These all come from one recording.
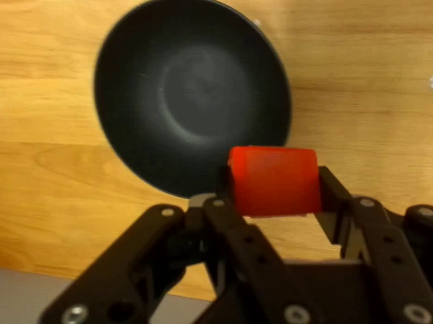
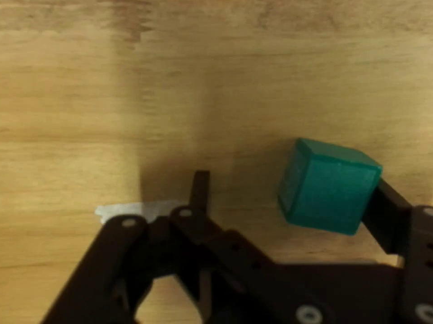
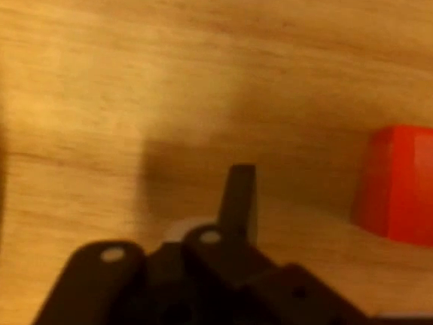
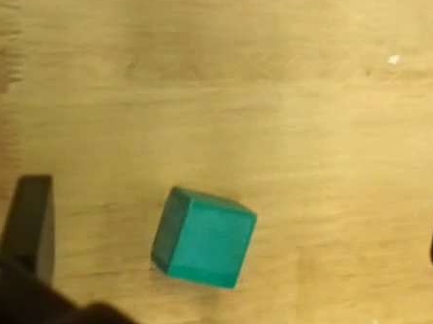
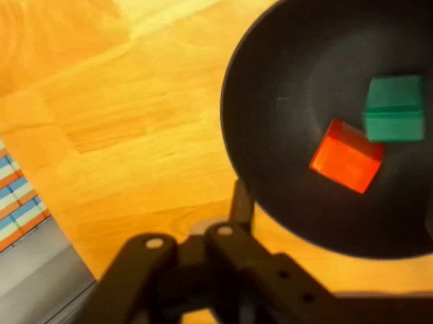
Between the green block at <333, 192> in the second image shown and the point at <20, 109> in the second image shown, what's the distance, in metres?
0.144 metres.
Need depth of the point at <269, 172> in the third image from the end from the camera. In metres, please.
0.179 metres.
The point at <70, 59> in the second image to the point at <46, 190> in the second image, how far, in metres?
0.065 metres.
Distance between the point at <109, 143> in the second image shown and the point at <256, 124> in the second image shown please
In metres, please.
0.070 metres.
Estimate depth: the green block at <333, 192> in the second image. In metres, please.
0.140 metres.
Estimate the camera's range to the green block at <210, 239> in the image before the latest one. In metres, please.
0.301 metres.
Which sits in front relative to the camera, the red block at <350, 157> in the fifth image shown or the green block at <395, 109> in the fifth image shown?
The green block.
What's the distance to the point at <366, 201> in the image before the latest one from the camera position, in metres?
0.349 metres.
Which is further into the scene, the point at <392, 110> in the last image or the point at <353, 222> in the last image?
The point at <353, 222> in the last image.
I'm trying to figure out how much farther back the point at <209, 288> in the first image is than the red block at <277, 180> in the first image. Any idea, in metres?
0.295 metres.
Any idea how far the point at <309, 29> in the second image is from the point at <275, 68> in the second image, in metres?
0.022 metres.
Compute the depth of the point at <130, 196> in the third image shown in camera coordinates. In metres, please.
0.185 metres.
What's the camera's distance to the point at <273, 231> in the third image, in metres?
0.184 metres.
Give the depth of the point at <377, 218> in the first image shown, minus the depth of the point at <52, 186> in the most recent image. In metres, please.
-0.388 metres.
